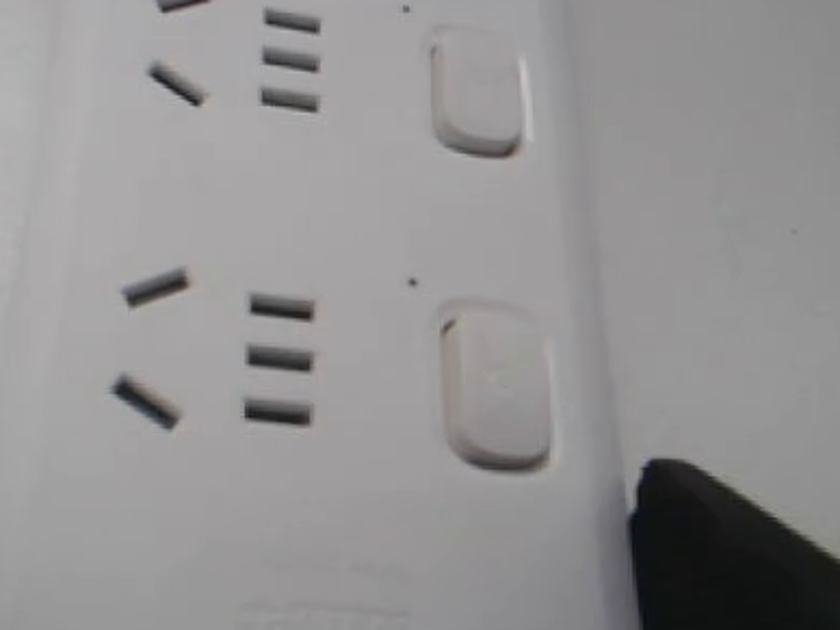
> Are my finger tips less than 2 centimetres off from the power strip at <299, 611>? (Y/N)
N.
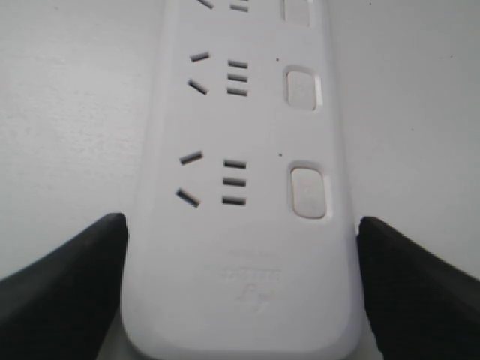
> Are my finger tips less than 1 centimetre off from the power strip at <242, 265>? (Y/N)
N.
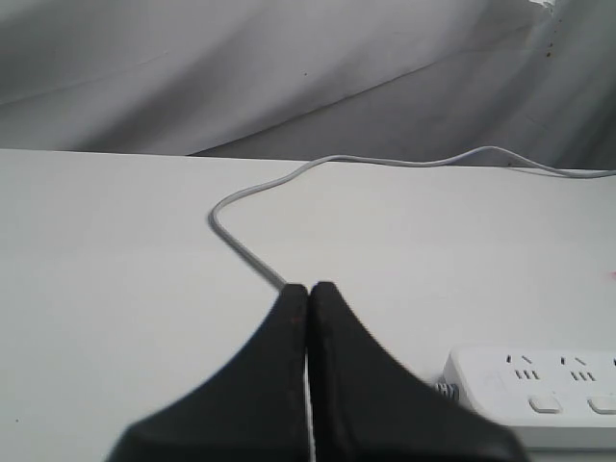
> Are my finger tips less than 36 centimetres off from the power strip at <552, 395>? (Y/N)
Y.
